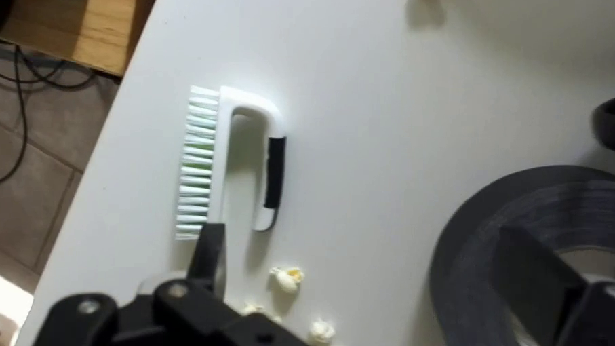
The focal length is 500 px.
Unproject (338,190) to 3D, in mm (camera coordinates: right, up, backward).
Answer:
(21, -12, -343)

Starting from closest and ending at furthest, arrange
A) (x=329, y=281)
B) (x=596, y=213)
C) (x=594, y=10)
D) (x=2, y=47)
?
1. (x=596, y=213)
2. (x=594, y=10)
3. (x=329, y=281)
4. (x=2, y=47)

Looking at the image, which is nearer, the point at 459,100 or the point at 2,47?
the point at 459,100

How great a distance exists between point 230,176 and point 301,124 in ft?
0.205

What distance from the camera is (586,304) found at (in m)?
0.115

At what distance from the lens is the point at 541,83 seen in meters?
0.318

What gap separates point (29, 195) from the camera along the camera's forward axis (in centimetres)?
118.2

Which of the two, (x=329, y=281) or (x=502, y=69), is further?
(x=329, y=281)

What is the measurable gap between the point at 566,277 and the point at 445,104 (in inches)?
8.16

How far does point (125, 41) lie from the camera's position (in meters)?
0.335

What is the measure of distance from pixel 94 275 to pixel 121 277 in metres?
0.023

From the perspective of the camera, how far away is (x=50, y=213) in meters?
1.187

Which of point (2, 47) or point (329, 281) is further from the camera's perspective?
point (2, 47)

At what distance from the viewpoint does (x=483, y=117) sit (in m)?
0.325

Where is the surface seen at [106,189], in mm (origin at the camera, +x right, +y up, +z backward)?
(-150, -12, -358)

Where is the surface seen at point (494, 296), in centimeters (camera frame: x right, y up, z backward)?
(10.8, -7.2, -29.9)

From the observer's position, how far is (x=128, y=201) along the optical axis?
1.177 feet

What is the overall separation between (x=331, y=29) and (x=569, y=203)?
0.560ft

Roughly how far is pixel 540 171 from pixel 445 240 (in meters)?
0.070

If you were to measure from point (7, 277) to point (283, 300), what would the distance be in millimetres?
1179

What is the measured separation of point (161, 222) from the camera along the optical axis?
0.360 m

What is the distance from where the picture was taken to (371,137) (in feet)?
1.097

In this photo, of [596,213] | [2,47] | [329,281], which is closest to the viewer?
[596,213]
